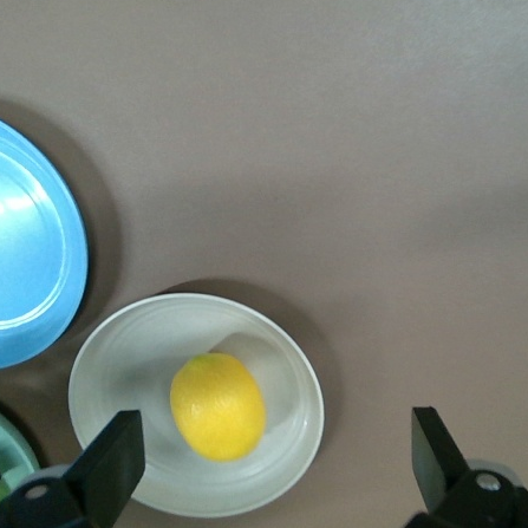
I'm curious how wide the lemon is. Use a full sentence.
The estimated width of the lemon is 60 mm.
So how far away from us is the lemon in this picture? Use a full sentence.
In this image, the depth of the lemon is roughly 300 mm.
